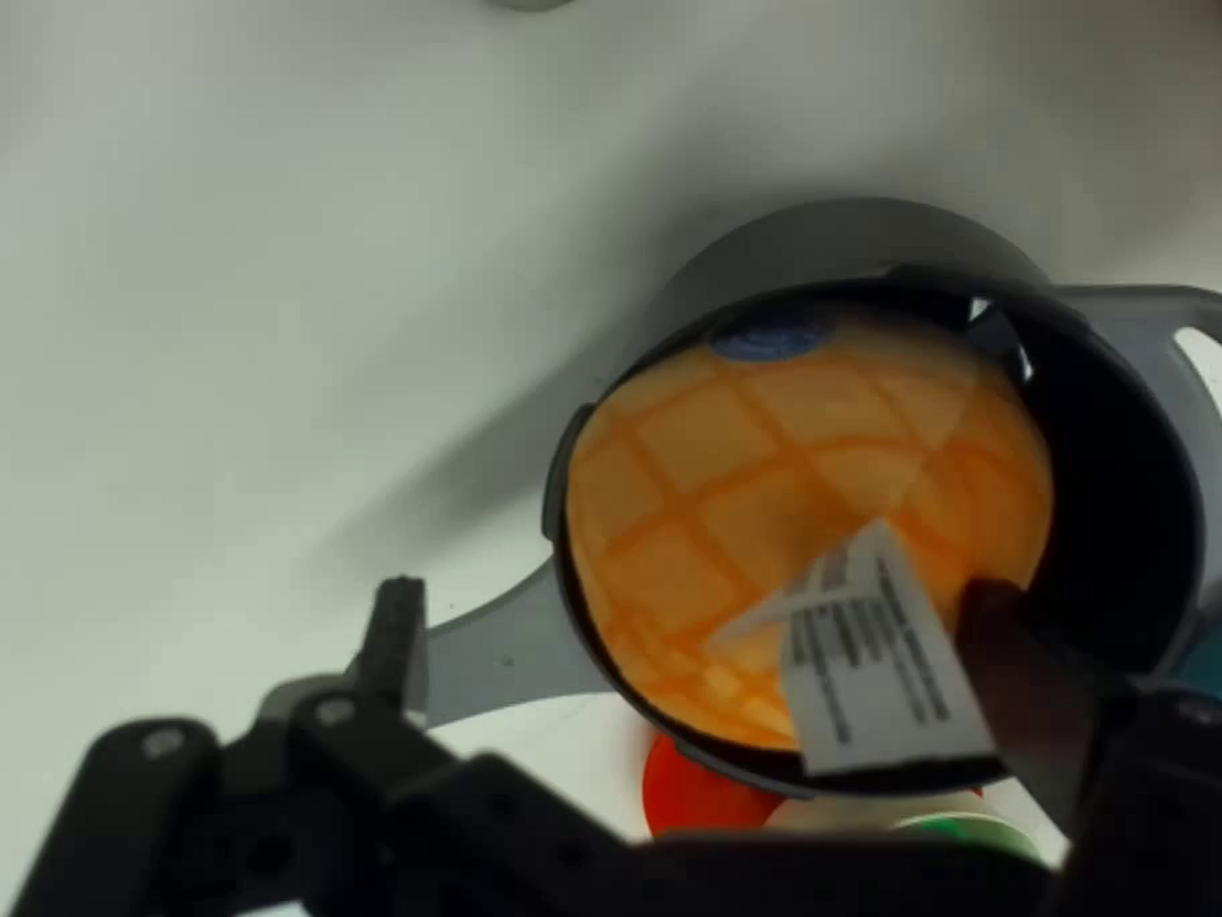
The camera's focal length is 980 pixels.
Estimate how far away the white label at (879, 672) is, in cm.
11.6
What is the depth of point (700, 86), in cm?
24.1
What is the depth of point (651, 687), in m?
0.178
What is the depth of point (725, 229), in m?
0.252
